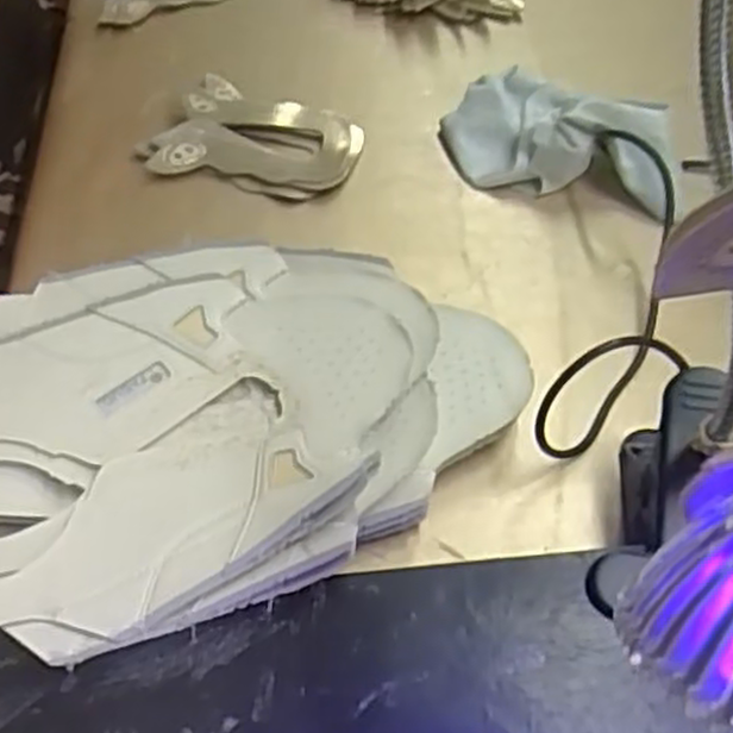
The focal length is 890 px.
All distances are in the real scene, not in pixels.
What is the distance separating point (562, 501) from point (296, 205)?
21.8 centimetres

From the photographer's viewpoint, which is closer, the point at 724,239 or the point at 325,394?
the point at 724,239

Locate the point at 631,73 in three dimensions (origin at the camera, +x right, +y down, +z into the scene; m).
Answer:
(0.198, -0.221, 0.706)

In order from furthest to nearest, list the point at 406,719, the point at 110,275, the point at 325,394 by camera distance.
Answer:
the point at 110,275 → the point at 325,394 → the point at 406,719

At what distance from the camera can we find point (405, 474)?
0.360 metres

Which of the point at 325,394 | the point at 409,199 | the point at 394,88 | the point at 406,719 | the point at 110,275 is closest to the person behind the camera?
the point at 406,719

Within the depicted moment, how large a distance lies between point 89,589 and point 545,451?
0.200 m

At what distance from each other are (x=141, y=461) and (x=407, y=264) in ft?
0.594

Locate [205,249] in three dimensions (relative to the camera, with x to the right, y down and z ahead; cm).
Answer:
(-7.9, -5.6, 42.8)

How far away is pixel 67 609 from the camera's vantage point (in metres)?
0.300

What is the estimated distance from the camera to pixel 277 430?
37.3cm

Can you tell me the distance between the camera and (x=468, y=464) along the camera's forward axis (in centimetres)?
39.3

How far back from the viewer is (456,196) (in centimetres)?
50.3

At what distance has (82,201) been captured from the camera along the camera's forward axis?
1.747 ft

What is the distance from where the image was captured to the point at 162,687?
301mm

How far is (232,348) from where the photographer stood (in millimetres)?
399

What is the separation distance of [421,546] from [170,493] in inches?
4.17

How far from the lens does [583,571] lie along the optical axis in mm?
336

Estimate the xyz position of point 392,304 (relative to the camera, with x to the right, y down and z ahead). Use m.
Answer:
(0.011, -0.028, 0.408)

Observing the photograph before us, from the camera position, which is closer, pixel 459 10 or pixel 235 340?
pixel 235 340

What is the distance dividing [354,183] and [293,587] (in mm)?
265

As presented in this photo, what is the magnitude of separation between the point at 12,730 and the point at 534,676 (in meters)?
0.179

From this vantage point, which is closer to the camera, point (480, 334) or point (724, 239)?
point (724, 239)
